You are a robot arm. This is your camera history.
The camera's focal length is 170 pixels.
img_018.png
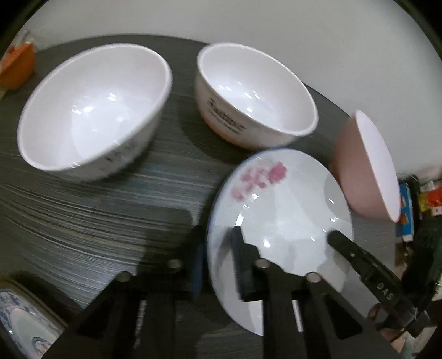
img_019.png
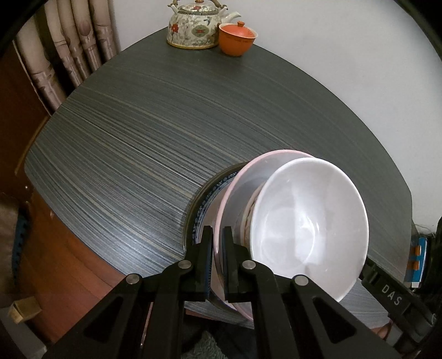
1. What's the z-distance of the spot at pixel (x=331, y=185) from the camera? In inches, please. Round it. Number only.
5
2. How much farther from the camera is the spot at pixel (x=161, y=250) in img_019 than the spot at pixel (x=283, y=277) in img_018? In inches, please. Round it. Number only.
5
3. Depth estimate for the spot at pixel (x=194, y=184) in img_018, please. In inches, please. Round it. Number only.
5
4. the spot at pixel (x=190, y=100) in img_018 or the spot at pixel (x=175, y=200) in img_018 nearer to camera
spot at pixel (x=175, y=200) in img_018
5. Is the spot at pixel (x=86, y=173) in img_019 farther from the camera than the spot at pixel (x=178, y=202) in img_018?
yes
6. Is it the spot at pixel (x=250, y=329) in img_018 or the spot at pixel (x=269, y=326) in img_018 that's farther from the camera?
spot at pixel (x=250, y=329) in img_018
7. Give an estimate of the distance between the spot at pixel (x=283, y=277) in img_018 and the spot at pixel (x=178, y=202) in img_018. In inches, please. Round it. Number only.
4
